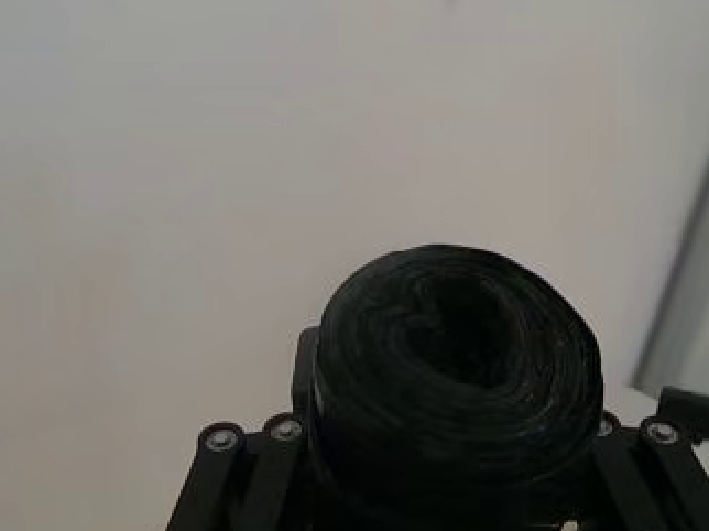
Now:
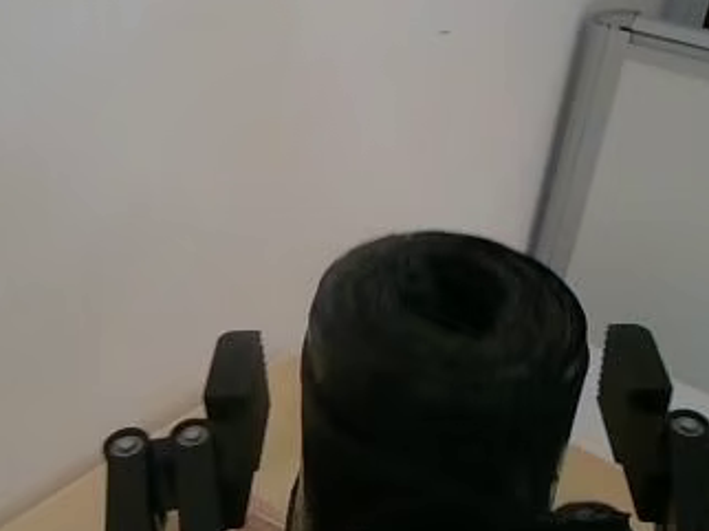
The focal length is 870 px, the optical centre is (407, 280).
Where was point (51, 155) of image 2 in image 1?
[320, 213]
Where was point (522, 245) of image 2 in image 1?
[645, 331]
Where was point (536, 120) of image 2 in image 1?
[672, 215]
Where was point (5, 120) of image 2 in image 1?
[297, 183]
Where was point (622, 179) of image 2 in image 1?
out of view
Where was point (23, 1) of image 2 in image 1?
[329, 91]
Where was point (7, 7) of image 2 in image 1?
[318, 96]
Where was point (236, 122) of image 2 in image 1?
[448, 198]
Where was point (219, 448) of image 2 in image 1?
on the gripper
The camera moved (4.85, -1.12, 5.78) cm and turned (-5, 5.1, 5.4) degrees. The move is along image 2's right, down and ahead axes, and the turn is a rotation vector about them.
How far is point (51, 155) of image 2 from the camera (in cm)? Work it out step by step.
Match in image 1: (320, 213)
Lens distortion: small
Corrected for the turn = (320, 213) rotated by (5, -5.1, -5.4) degrees = (230, 147)
Parallax in x = 230 - 51 = 179 px
Pixels from centre = 230 - 407 = -177 px
Depth = (focal length * move right - pixels from centre * move ahead) / parallax = (870 * 4.85 - (-177) * 5.78) / 179 = (4219.5 - (-1023.06)) / 179 = 5242.56 / 179 = 29.3 cm
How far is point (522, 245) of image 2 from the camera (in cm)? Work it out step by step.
Match in image 1: (645, 331)
Lens distortion: small
Corrected for the turn = (645, 331) rotated by (5, -5.1, -5.4) degrees = (564, 236)
Parallax in x = 564 - 522 = 42 px
Pixels from centre = 564 - 407 = 157 px
Depth = (focal length * move right - pixels from centre * move ahead) / parallax = (870 * 4.85 - 157 * 5.78) / 42 = (4219.5 - 907.46) / 42 = 3312.04 / 42 = 78.9 cm
